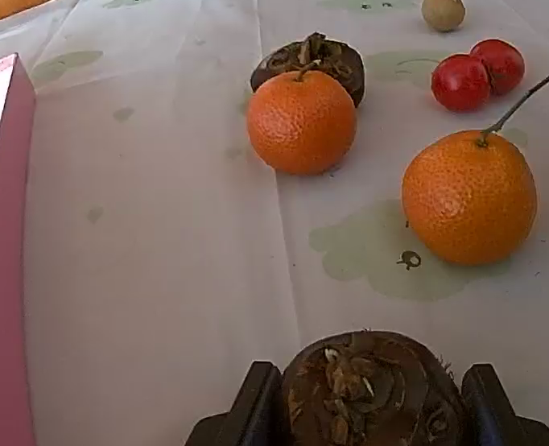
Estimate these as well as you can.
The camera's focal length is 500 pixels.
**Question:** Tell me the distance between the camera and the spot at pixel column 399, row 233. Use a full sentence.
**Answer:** Measured from the camera, the spot at pixel column 399, row 233 is 6.2 inches away.

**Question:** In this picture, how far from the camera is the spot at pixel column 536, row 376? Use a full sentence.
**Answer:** Judging by eye, the spot at pixel column 536, row 376 is 4.5 inches from the camera.

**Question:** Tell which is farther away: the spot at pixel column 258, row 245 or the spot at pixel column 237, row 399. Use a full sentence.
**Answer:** Seen from the camera, of the spot at pixel column 258, row 245 and the spot at pixel column 237, row 399 the further one is the spot at pixel column 258, row 245.

